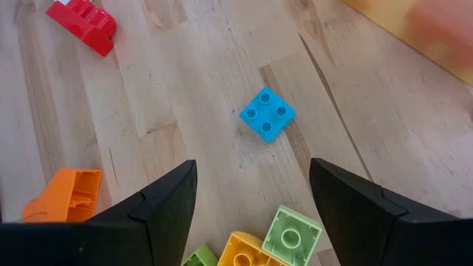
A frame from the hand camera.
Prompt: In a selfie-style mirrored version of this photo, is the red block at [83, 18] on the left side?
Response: no

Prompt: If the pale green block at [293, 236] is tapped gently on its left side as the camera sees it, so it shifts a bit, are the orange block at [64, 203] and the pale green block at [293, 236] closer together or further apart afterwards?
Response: further apart

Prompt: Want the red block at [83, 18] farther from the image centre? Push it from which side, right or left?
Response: right

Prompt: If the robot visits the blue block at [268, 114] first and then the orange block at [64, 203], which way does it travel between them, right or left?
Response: left

